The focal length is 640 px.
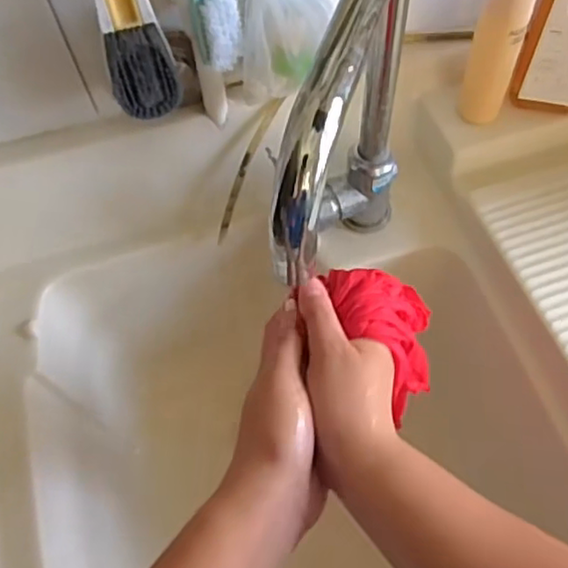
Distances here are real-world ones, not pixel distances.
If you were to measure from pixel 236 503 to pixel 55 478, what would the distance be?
11.08 inches

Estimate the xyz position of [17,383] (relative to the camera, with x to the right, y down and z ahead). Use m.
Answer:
(-0.221, 0.081, 0.560)

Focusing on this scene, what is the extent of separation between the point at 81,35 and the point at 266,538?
0.40m

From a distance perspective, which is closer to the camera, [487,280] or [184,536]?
[184,536]

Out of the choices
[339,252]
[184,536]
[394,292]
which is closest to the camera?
[184,536]

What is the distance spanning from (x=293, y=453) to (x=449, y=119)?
38.2cm

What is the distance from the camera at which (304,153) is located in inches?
10.60

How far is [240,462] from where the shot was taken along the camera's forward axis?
1.163 ft

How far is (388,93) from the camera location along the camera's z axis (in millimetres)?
464

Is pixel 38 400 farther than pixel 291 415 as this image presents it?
Yes

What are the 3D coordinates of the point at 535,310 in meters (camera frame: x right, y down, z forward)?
(0.211, 0.021, 0.531)

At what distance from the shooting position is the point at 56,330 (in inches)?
23.38

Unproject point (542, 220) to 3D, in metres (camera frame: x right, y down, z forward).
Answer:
(0.235, -0.058, 0.568)

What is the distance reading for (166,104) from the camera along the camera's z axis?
50.5cm

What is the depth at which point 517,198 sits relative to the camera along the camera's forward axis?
0.58 metres

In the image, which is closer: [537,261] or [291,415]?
[291,415]

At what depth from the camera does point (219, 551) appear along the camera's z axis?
331mm

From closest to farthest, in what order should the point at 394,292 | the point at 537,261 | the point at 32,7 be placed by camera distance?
the point at 394,292 < the point at 32,7 < the point at 537,261

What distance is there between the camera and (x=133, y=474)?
70.8 cm

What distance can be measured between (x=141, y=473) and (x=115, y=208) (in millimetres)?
297

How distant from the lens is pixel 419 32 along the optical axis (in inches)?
23.58

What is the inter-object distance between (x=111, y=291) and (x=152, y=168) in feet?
0.45

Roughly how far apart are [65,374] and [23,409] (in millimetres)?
64
